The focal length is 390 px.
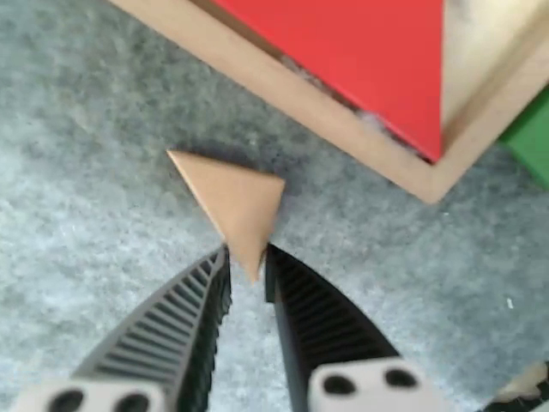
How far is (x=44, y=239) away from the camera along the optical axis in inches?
5.14

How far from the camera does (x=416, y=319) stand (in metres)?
0.164

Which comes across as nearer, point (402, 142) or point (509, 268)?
point (402, 142)

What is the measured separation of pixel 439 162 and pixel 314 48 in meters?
0.055

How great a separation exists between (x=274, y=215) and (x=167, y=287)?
4.0 centimetres

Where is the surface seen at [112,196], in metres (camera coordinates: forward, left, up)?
(0.125, 0.051, 0.004)

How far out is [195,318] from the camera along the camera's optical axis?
3.78 inches

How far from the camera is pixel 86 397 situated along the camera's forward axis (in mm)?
69

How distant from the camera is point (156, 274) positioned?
0.140 metres

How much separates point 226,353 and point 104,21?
12.7 centimetres

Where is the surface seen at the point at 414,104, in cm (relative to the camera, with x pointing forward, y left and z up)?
(11.3, -4.1, 3.0)

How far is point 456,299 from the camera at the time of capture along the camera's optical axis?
162 millimetres

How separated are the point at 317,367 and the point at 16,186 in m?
0.106

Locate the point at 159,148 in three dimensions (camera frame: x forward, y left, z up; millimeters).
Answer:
(119, 34, 19)

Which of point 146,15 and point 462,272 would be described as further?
point 462,272

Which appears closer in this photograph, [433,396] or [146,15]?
[433,396]

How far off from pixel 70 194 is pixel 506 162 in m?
0.146

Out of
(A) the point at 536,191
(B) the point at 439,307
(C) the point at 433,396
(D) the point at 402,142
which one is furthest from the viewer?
(B) the point at 439,307

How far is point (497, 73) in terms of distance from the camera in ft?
0.377

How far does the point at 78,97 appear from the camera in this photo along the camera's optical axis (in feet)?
0.361

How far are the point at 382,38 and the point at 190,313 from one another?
0.288 ft

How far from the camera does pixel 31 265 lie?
135 mm

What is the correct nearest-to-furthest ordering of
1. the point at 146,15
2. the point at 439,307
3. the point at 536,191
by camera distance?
1. the point at 146,15
2. the point at 536,191
3. the point at 439,307
